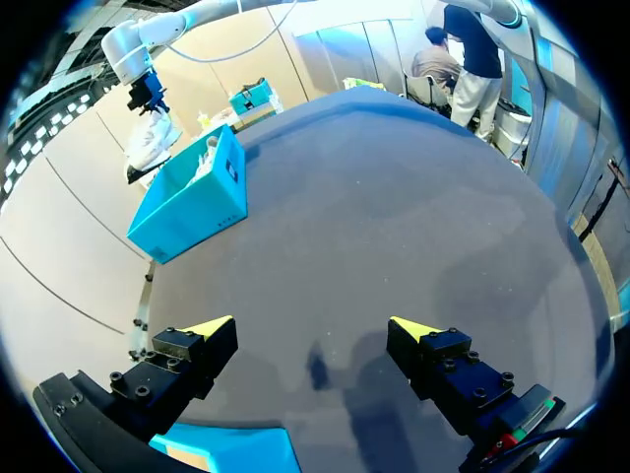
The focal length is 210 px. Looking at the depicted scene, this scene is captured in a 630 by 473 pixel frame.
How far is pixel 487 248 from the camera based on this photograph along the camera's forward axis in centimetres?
23.8

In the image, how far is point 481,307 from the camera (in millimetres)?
200

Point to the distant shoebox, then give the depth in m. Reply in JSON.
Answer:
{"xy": [193, 197], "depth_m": 0.364}

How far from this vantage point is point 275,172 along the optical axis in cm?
51.6

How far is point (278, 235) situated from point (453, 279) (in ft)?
1.003

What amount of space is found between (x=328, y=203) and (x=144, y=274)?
2.210 meters

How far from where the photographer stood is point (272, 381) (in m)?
0.235

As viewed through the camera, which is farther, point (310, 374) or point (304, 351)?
point (304, 351)

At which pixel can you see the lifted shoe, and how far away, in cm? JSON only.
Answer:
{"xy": [153, 143], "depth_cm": 32.1}

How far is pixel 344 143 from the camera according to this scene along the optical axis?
1.654 feet

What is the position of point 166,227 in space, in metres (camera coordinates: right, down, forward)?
(-0.332, -0.032, 0.388)

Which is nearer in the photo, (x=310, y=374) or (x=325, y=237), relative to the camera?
(x=310, y=374)

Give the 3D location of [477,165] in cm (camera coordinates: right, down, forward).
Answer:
(36.5, -16.9, 33.0)

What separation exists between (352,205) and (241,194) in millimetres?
262

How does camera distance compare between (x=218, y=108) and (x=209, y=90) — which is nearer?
(x=209, y=90)

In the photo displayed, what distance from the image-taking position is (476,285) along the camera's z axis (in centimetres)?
21.9

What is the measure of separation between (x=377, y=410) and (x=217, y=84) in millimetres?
2659

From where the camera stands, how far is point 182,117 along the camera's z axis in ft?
5.928

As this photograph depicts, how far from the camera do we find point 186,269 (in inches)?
16.53
